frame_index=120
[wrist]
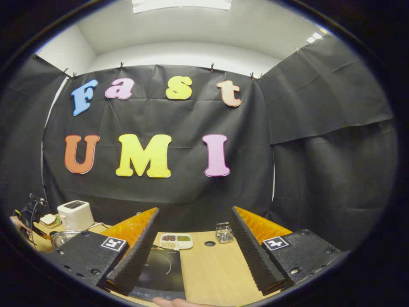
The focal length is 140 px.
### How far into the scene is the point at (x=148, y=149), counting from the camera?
About 81.8 cm.

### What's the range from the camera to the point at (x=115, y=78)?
About 77.6 cm.

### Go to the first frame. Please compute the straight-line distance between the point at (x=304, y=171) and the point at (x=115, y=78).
About 154.7 cm.

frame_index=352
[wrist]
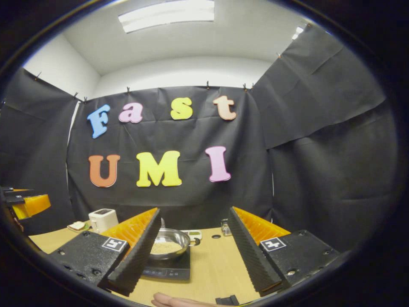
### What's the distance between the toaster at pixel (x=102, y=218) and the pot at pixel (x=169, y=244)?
About 45.6 cm.

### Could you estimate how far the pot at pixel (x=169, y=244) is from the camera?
About 50.8 cm.

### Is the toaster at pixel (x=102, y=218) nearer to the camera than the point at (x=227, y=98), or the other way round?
The toaster at pixel (x=102, y=218).

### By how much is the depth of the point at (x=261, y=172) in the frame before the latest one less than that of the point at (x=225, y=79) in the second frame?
74.1 cm.

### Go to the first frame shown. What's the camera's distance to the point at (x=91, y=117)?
About 70.0 cm.

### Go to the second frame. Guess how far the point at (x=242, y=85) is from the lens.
About 134.7 cm.

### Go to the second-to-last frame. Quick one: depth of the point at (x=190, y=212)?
About 79.7 cm.

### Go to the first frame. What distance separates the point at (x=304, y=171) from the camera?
About 64.6 cm.

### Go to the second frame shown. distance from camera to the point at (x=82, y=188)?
About 79.2 cm.

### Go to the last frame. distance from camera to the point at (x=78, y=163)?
About 82.6 cm.

